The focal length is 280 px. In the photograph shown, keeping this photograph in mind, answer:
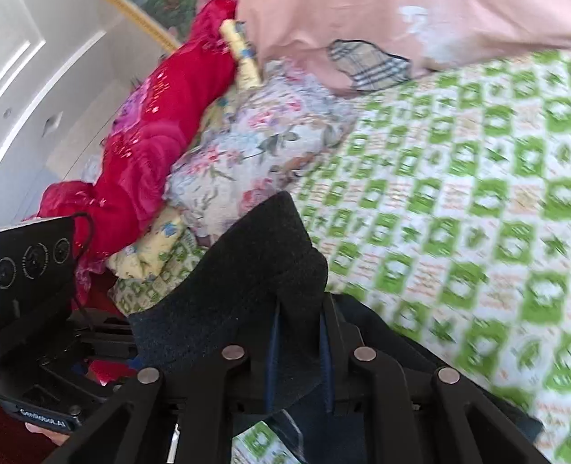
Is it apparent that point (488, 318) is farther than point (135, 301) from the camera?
No

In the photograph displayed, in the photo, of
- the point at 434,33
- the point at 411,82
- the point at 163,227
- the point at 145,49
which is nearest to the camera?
the point at 434,33

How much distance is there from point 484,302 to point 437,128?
229mm

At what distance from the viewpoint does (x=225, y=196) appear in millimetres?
554

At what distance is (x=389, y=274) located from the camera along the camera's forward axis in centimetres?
27.8

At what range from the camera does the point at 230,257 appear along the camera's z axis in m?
0.110

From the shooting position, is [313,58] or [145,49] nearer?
[313,58]

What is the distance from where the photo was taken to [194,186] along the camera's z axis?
0.557 meters

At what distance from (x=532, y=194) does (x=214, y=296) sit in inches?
10.99

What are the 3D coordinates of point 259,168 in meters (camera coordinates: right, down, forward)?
(-0.052, -0.127, 0.546)

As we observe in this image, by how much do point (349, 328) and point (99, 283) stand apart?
78.2 centimetres

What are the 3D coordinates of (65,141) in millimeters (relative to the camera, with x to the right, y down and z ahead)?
(-2216, -888, 2018)

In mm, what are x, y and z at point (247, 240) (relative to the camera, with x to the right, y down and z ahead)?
(-15, 3, 109)

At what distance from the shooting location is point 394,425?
1.97 inches

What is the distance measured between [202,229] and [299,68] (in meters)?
0.426

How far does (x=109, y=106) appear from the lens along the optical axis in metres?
2.242

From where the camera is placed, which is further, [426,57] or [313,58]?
[313,58]

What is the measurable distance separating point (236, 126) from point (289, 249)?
0.516 metres

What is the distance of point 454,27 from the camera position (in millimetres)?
239

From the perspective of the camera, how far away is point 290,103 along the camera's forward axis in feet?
1.808

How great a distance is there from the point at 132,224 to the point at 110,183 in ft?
0.422

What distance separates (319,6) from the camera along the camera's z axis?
13.65 inches

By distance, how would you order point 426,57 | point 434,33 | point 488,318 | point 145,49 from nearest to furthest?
1. point 488,318
2. point 434,33
3. point 426,57
4. point 145,49
